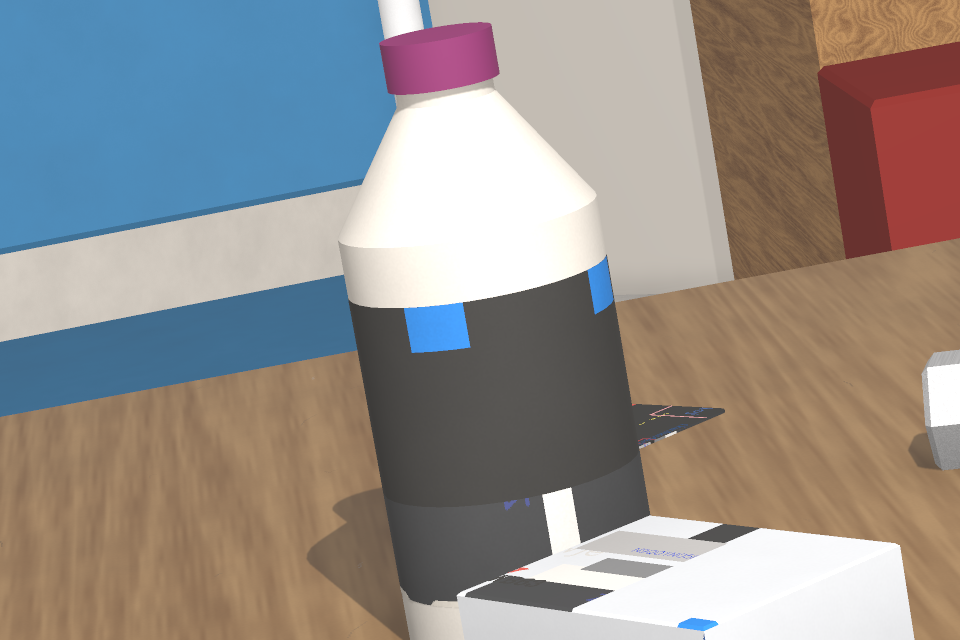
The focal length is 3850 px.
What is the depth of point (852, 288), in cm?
139.5
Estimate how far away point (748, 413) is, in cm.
123.3
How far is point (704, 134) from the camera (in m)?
4.633
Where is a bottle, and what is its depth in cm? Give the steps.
Location: (483, 334)
Opposite edges: (433, 27), (528, 564)
Span in pixels = sqrt((528 - 433)^2 + (564 - 27)^2) = 545 px
Actual span ≈ 14.3 cm
Depth = focal length * actual span / span in pixels = 3850 * 14.3 / 545 = 101.0 cm
